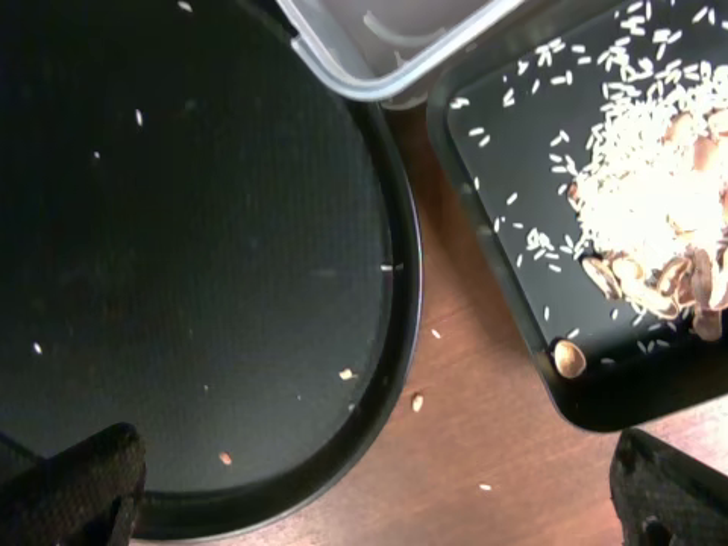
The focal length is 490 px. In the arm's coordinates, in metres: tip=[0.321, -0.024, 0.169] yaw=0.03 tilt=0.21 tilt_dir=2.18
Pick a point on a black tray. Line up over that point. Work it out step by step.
Black tray: pixel (630, 392)
Going straight down, the gripper lands at: (414, 259)
Offset right in the picture ~ 0.113 m
Offset up in the picture ~ -0.065 m
Picture right, in the arm's axes = (cos(yaw), sin(yaw)) = (cos(0.03), sin(0.03)) = (1.000, 0.030)
Picture up, in the arm's axes = (-sin(yaw), cos(yaw)) = (-0.030, 1.000)
Move = offset right * picture right + offset up * picture up = 0.113 * (1.000, 0.030) + (-0.065) * (-0.030, 1.000) = (0.115, -0.062) m
Goal = tip + move = (0.321, -0.024) + (0.115, -0.062) = (0.436, -0.086) m
Distance to move = sqrt(0.115**2 + (-0.062)**2) = 0.131 m
Lined up before the move (within 0.02 m)? 0.131 >= 0.02, so no
